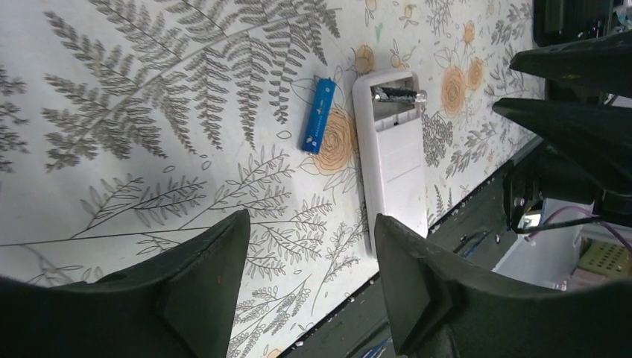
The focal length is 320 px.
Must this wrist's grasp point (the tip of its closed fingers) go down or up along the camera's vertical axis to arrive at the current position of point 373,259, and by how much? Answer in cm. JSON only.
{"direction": "down", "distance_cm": 4.0}

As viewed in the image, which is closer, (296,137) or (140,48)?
(140,48)

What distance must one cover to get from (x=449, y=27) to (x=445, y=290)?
10.04 inches

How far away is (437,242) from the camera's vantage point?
0.303 metres

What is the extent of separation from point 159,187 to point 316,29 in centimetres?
11.8

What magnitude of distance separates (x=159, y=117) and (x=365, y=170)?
127mm

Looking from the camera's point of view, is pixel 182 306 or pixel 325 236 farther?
pixel 325 236

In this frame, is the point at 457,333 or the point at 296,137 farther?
the point at 296,137

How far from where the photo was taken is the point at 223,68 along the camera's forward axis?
0.490 feet

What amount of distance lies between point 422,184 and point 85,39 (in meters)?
0.210

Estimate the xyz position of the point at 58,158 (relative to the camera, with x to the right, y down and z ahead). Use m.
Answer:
(-0.095, -0.009, 0.116)

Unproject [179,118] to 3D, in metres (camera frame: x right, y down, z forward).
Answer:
(-0.061, -0.028, 0.140)

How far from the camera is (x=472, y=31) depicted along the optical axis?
28.5 cm

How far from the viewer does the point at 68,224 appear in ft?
0.396

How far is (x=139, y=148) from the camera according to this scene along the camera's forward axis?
5.21 inches

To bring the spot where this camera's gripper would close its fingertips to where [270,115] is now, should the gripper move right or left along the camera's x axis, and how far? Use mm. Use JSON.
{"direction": "left", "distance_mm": 22}

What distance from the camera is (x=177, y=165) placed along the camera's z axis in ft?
0.468

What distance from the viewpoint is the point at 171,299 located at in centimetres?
6.9

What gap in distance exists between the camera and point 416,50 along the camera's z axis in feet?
0.781

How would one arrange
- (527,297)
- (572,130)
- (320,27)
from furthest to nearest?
(320,27) → (572,130) → (527,297)

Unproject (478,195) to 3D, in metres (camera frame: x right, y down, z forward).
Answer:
(0.173, 0.014, 0.343)

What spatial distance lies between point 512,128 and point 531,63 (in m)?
0.239

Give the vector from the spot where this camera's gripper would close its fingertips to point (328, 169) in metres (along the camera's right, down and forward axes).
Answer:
(0.009, -0.027, 0.052)

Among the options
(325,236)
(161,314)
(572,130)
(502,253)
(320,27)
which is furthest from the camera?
(502,253)

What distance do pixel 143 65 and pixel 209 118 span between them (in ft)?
0.110

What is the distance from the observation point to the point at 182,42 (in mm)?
136

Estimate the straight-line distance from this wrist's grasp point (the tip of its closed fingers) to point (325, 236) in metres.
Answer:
0.061
